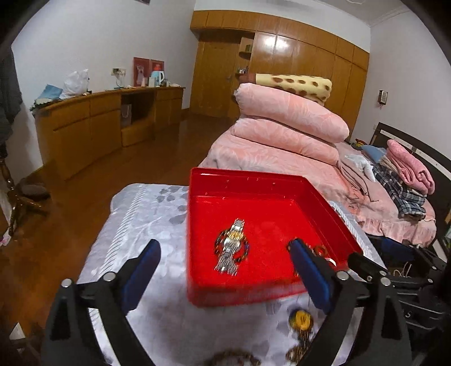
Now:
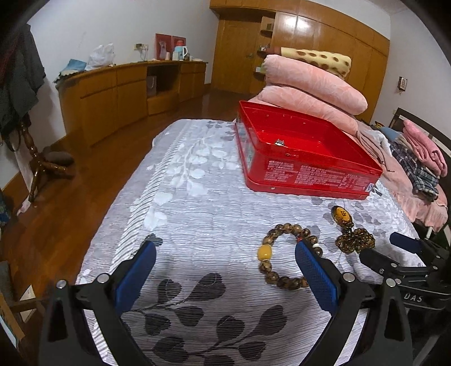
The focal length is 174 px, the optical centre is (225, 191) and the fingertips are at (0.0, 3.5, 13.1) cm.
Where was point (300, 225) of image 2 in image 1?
[242, 351]
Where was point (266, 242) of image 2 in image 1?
out of view
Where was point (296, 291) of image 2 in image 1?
out of view
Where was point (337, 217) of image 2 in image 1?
[295, 324]
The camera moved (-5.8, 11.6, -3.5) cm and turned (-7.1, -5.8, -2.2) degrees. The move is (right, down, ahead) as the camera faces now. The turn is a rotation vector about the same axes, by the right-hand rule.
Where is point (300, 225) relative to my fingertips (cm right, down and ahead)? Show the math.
In image 1: (242, 351)
Lens distortion: too large to triangulate
Estimated depth ≈ 17.9 cm
Right of the camera ≈ 8.3 cm
Down from the camera ≈ 3.8 cm
Offset = (right, down, depth) − fingertips = (8.3, 3.8, 17.9) − (0.0, 3.5, 13.1) = (8.3, 0.3, 4.8) cm
Between the fingers? no
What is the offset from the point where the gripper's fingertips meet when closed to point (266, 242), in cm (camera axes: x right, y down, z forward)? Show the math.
In image 1: out of view, so can't triangulate
Estimated depth ≈ 15.7 cm
Right of the camera ≈ 3.9 cm
Down from the camera ≈ 4.9 cm
Offset = (right, down, depth) − fingertips = (3.9, 4.9, 15.7) − (0.0, 3.5, 13.1) = (3.9, 1.4, 2.6) cm
Between the fingers? no
